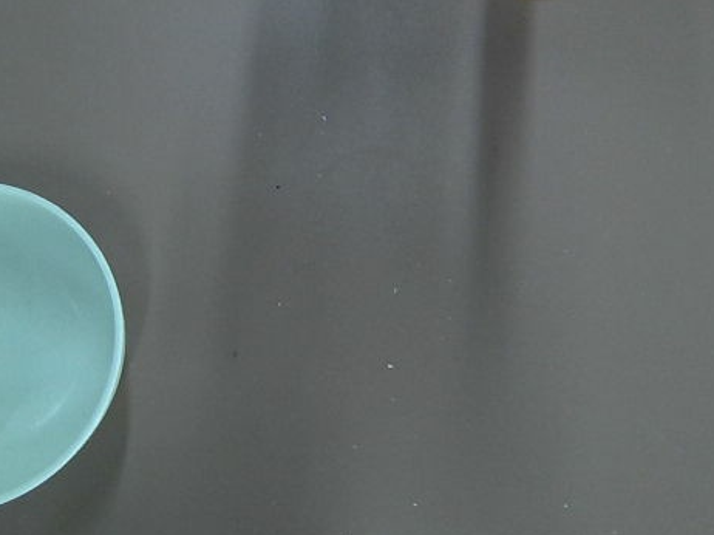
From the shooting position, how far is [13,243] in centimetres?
32.3

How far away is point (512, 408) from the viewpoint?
0.347 metres

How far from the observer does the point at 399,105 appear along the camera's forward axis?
375 mm

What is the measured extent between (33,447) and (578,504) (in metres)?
0.251

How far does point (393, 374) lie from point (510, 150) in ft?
0.429

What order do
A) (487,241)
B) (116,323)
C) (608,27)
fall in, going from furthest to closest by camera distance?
(608,27), (487,241), (116,323)

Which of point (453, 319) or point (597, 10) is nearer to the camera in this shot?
point (453, 319)

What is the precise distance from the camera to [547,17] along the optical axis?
1.280 ft

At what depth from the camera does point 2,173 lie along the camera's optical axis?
357 millimetres

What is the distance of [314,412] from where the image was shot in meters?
0.342

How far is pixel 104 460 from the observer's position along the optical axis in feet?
1.089

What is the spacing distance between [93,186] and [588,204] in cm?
25.2

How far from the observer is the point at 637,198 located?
1.220 ft

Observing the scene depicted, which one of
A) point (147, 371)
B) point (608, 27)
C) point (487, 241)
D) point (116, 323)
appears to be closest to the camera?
point (116, 323)

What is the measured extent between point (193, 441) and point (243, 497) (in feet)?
0.114

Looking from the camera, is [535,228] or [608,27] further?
[608,27]

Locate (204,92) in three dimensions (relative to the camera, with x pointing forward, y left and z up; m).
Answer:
(0.371, 0.080, 0.092)

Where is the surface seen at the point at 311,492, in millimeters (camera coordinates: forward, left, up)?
(334, 21, -105)

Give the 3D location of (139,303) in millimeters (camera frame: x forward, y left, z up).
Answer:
(347, 107, -18)

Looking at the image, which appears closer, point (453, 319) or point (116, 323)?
point (116, 323)

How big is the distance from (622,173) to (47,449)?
0.306 m

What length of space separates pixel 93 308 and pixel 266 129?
12.6cm

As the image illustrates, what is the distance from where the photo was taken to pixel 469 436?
343 millimetres
